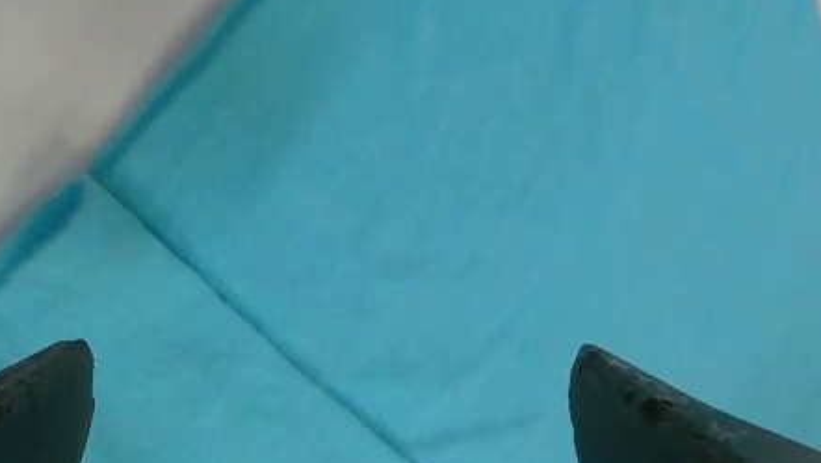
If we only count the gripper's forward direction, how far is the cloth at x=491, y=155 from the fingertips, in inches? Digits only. 4.4
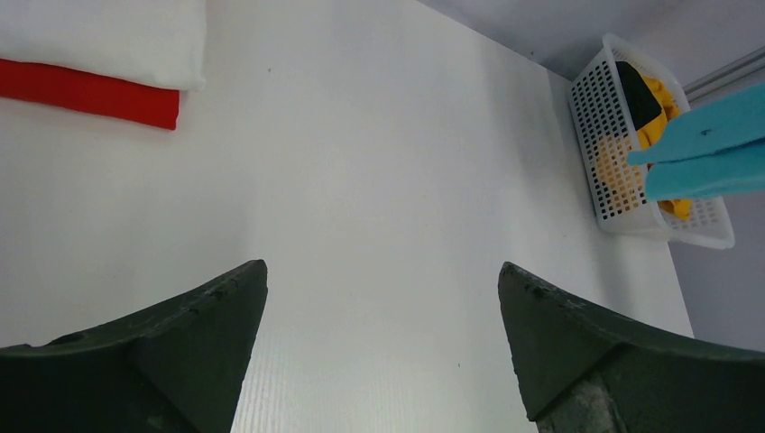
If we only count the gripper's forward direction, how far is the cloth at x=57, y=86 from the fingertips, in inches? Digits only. 6.6
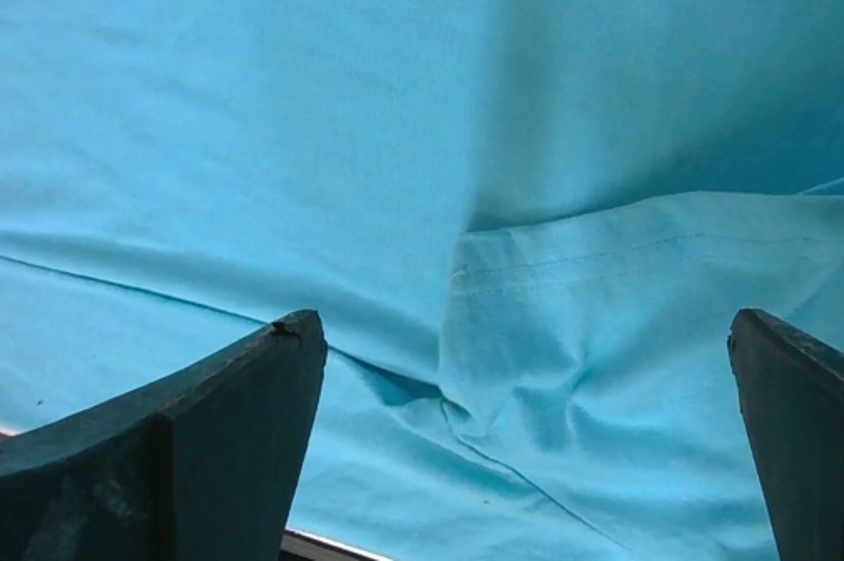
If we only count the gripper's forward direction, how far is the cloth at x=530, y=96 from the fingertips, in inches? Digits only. 3.6
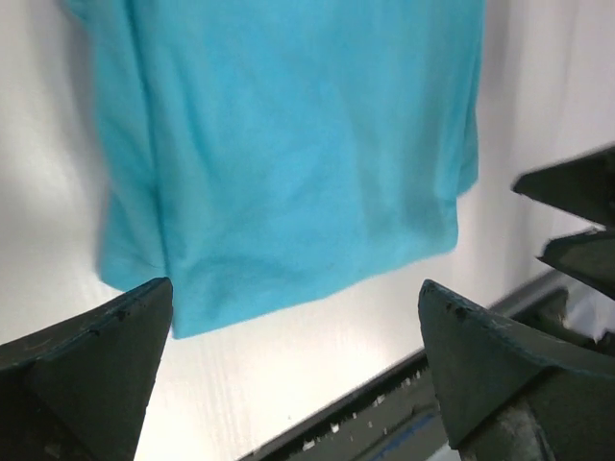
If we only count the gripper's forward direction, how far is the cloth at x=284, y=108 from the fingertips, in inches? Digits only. 4.1
